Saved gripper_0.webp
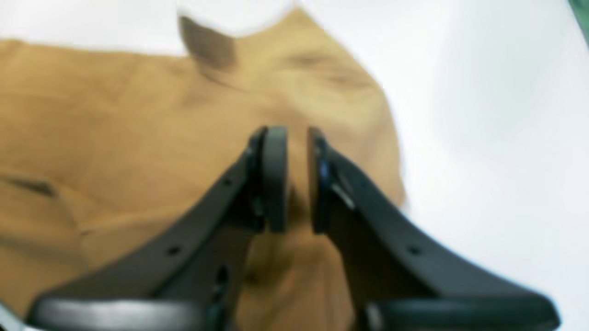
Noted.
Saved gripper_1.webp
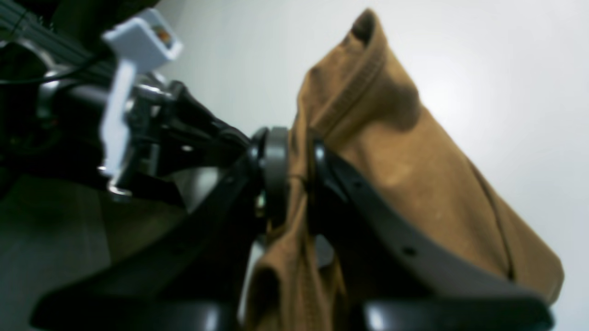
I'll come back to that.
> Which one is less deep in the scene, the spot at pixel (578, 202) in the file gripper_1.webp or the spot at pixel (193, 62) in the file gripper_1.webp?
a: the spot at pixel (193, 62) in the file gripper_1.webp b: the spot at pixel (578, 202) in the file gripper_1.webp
b
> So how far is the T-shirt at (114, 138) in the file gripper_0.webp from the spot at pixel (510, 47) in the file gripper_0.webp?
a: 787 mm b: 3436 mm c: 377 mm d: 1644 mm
c
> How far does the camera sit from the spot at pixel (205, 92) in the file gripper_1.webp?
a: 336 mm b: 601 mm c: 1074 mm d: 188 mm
a
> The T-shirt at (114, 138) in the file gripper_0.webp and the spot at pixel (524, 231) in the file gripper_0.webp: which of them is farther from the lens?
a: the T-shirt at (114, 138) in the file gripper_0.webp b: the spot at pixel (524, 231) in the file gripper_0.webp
a
